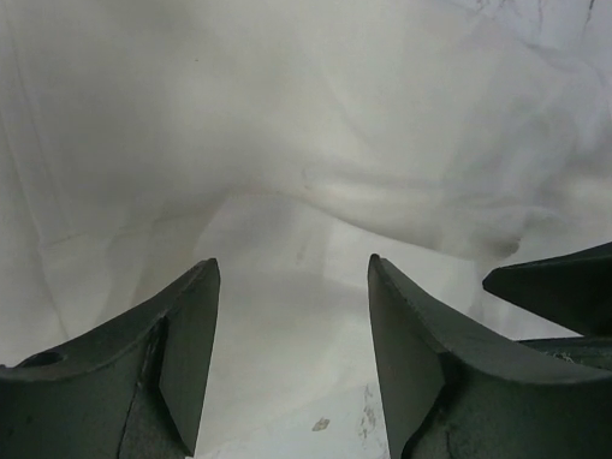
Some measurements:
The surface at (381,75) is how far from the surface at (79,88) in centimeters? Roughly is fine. 13
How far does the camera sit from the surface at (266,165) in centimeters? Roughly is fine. 19
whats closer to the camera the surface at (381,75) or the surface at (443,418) surface at (443,418)
